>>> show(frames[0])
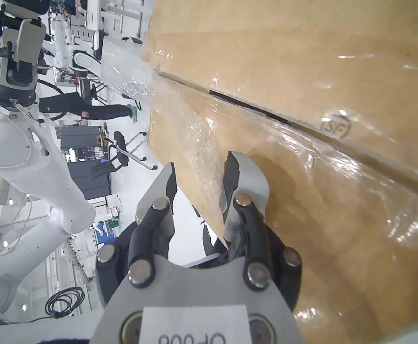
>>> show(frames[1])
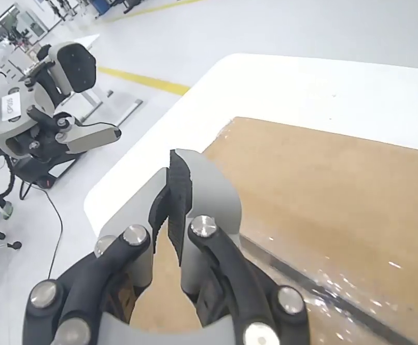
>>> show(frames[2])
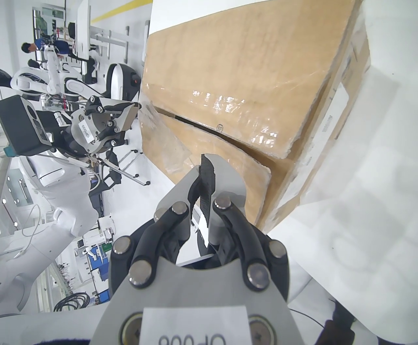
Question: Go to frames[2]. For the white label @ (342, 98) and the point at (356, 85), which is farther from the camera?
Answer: The point at (356, 85)

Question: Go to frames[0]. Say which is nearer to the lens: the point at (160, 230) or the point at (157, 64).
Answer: The point at (160, 230)

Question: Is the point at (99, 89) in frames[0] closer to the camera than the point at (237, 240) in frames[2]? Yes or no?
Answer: No

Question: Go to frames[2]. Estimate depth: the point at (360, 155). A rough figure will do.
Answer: 20 centimetres

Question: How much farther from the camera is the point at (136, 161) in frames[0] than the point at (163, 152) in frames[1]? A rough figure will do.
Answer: 143 centimetres

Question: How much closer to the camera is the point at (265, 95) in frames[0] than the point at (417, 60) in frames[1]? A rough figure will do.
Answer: 111 centimetres

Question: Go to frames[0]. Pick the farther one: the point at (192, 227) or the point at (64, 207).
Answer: The point at (192, 227)

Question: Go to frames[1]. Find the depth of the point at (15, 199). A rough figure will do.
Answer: 211 centimetres

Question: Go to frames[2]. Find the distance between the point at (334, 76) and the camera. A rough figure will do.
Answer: 10 centimetres

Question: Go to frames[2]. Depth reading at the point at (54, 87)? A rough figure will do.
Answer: 142 centimetres

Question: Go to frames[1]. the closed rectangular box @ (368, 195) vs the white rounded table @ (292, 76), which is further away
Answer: The white rounded table

